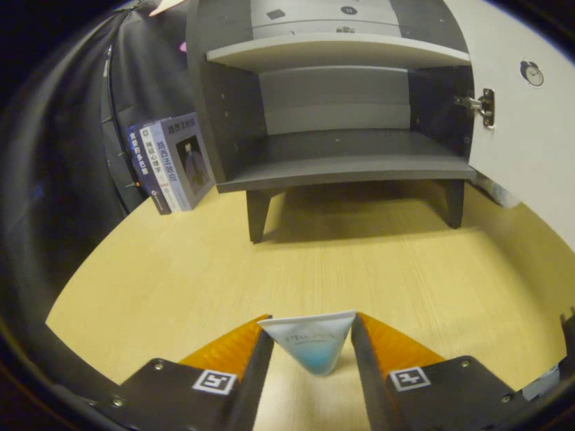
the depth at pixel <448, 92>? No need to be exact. Approx. 9 in
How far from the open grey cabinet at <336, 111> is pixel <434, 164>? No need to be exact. Approx. 11 in
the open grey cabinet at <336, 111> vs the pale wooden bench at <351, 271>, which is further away The open grey cabinet
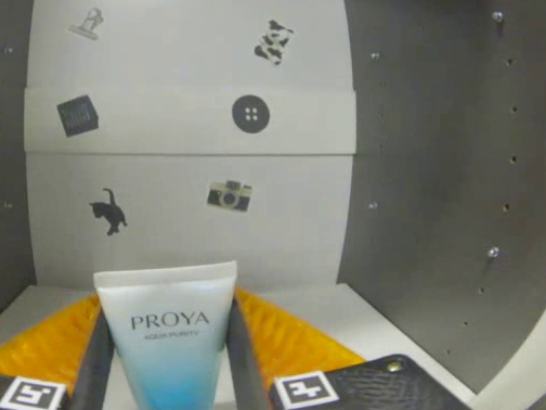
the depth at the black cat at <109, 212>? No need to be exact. Approx. 13 in
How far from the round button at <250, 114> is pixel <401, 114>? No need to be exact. Approx. 6 in
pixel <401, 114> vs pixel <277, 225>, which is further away Pixel <277, 225>
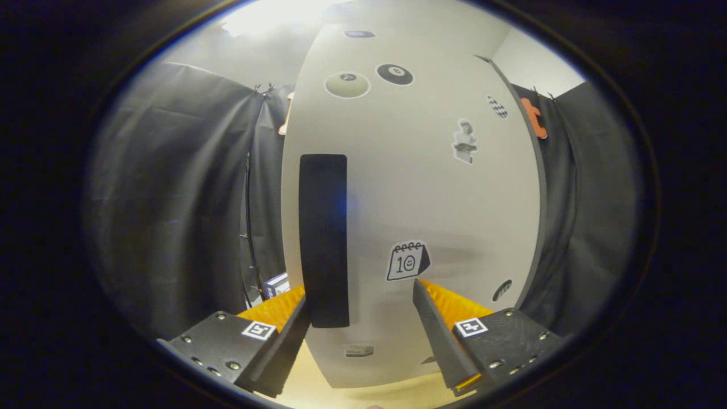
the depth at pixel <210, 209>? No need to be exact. Approx. 23 in
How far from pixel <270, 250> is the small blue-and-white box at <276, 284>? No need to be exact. Approx. 12 in
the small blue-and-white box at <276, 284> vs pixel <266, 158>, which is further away Pixel <266, 158>
